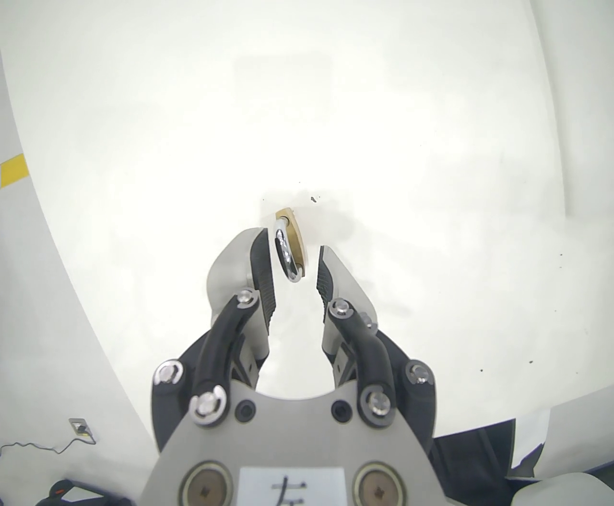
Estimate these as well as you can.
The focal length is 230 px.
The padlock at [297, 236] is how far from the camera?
14.6 centimetres

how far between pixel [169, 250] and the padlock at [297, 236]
11.1 centimetres

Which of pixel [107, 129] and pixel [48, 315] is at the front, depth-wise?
pixel [107, 129]

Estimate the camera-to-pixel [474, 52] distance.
13.8 centimetres

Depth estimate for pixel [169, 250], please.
18.3 centimetres

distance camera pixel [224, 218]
17.5 centimetres

